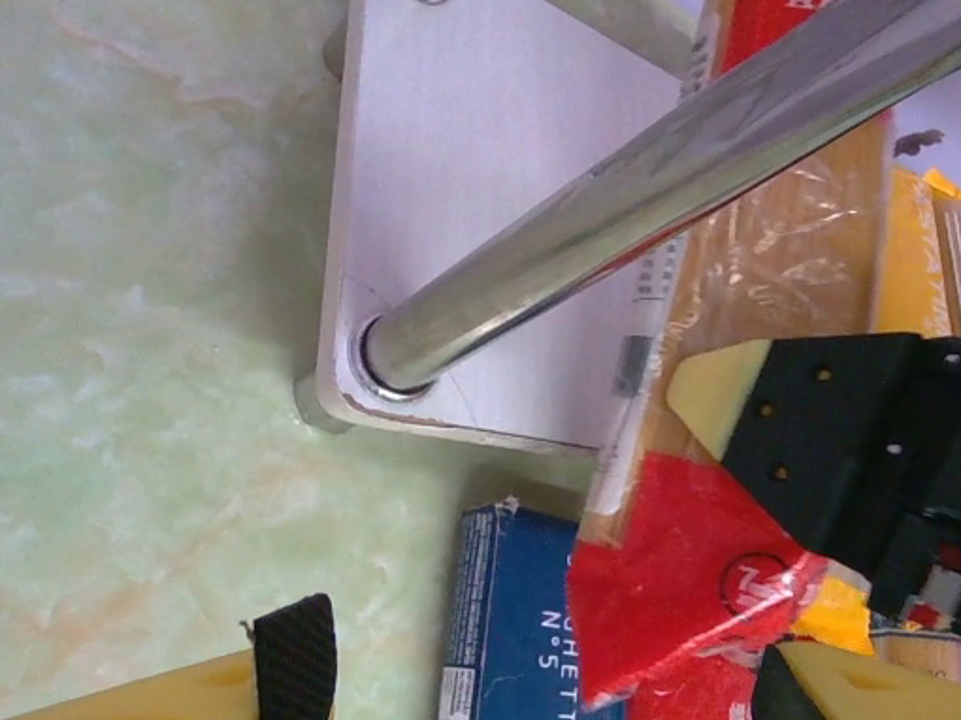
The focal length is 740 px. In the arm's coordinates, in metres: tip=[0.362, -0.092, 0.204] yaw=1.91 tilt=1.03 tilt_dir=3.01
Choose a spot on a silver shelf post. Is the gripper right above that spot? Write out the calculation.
Silver shelf post: pixel (730, 155)
Going straight down, the gripper lands at: (202, 653)
Gap right in the image ≈ 0.024 m
Gap up in the image ≈ 0.075 m
Image right, in the arm's axes = (cos(yaw), sin(yaw)) = (cos(1.91), sin(1.91)) = (-0.333, 0.943)
Image up, in the arm's axes = (-sin(yaw), cos(yaw)) = (-0.943, -0.333)
Move = gap right · image right + gap up · image up = 0.024 · (-0.333, 0.943) + 0.075 · (-0.943, -0.333) = (-0.079, -0.002) m
New position = tip + move = (0.362, -0.092) + (-0.079, -0.002) = (0.283, -0.094) m
Length of the move = √((-0.079)² + (-0.002)²) = 0.079 m
Lined up (within 0.02 m)? 0.079 ≥ 0.02, so no
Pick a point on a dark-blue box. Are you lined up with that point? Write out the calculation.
Dark-blue box: pixel (524, 702)
Going straight down, the gripper lands at: (202, 653)
Gap right in the image ≈ 0.106 m
Gap up in the image ≈ -0.014 m
Image right, in the arm's axes = (cos(yaw), sin(yaw)) = (cos(1.91), sin(1.91)) = (-0.333, 0.943)
Image up, in the arm's axes = (-sin(yaw), cos(yaw)) = (-0.943, -0.333)
Move = gap right · image right + gap up · image up = 0.106 · (-0.333, 0.943) + (-0.014) · (-0.943, -0.333) = (-0.022, 0.105) m
New position = tip + move = (0.362, -0.092) + (-0.022, 0.105) = (0.340, 0.013) m
Length of the move = √((-0.022)² + 0.105²) = 0.107 m
Lined up (within 0.02 m)? 0.107 ≥ 0.02, so no
